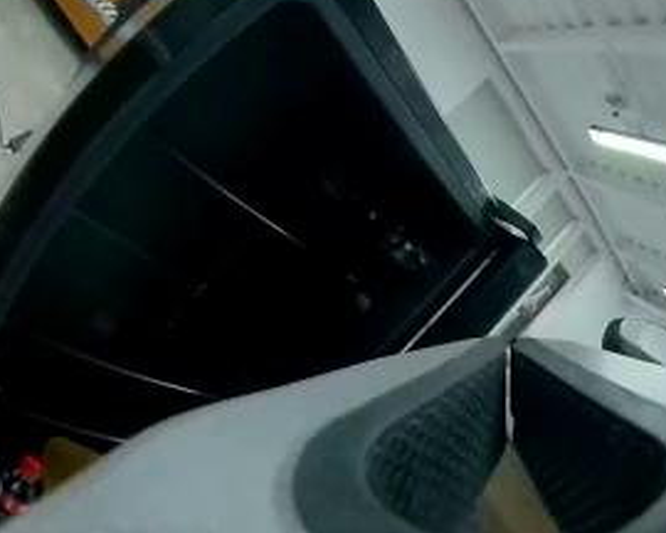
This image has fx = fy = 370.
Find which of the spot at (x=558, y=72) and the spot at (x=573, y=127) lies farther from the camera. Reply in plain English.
The spot at (x=573, y=127) is further away.
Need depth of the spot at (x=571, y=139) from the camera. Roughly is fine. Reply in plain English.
It's about 3.4 meters away.
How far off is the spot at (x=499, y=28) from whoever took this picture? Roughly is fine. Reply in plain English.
Around 2.7 meters.
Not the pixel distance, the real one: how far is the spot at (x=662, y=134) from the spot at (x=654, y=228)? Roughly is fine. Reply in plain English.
About 1.6 meters, straight-line.
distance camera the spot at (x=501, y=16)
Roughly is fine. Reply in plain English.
I'd estimate 2.7 meters.
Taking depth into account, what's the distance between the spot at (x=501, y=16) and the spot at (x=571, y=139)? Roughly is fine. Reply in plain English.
That's roughly 1.7 meters.
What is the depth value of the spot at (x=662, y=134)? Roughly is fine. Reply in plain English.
The camera is 2.0 meters from the spot at (x=662, y=134).
